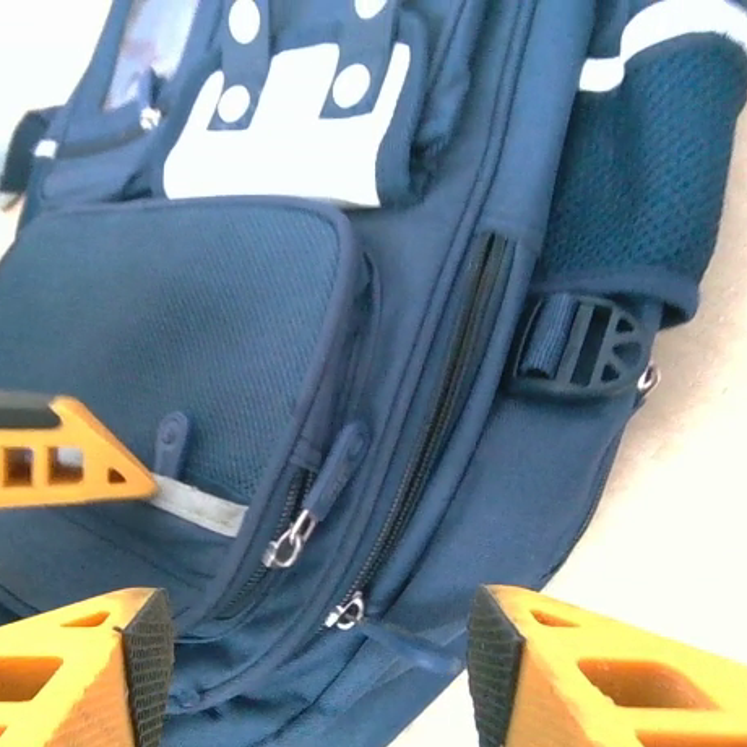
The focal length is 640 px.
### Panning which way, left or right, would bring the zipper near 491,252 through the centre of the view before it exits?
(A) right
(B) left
A

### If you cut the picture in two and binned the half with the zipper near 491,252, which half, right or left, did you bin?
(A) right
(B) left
A

